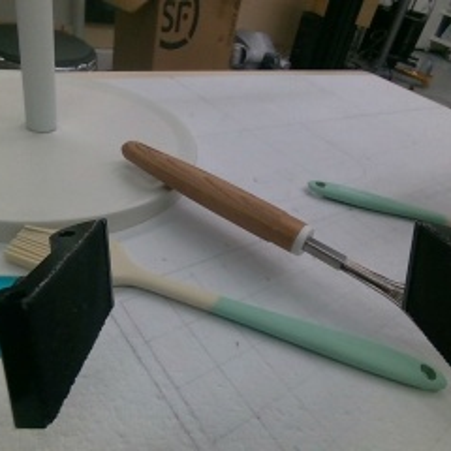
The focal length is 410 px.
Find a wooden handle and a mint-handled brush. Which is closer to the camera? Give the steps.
Wooden handle: pixel (220, 196), depth ≈ 21.5 cm
Mint-handled brush: pixel (350, 350), depth ≈ 17.9 cm
Compare the depths: 17.9 < 21.5
Closer to the camera: mint-handled brush
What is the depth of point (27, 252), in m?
0.185
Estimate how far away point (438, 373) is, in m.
0.179
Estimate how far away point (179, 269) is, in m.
0.207
